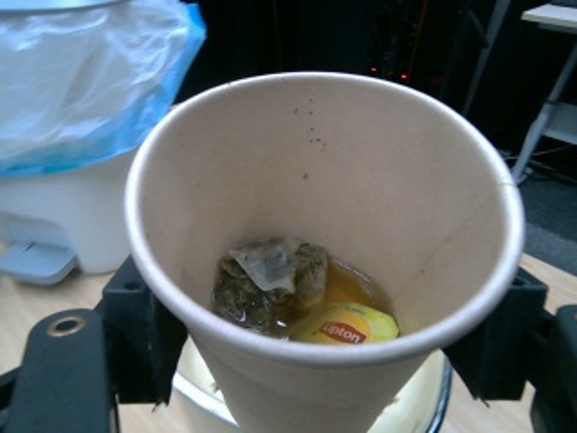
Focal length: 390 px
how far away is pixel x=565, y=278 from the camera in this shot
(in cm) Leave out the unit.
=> 43.0
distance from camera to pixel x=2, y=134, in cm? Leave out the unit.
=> 26.9
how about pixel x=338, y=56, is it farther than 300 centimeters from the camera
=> no
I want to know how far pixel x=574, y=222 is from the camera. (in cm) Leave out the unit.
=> 167.3
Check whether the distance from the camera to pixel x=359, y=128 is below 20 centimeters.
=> yes
